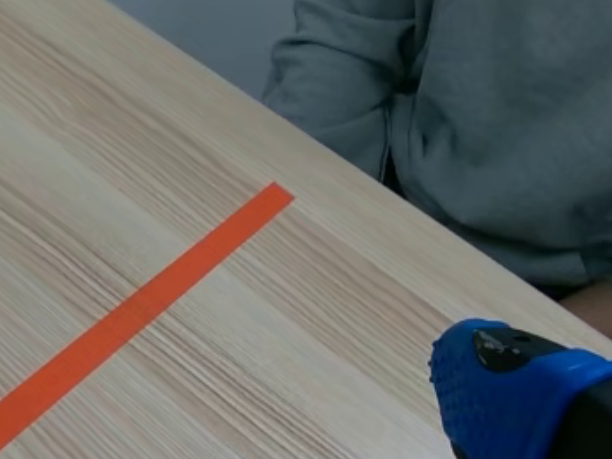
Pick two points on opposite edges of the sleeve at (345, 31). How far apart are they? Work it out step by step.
Actual span ≈ 11.3 cm
Endpoints: (294, 18), (404, 46)
Span in pixels = √((404 - 294)² + (46 - 18)²) = 114 px
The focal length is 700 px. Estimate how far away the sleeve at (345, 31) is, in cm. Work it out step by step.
Depth = focal length × actual span / span in pixels = 700 × 11.3 / 114 = 69.4 cm
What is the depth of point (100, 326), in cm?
38.6
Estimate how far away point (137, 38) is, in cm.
54.0
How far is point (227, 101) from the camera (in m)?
0.519
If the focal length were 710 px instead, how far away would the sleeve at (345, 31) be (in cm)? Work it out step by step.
Depth = focal length × actual span / span in pixels = 710 × 11.3 / 114 = 70.4 cm
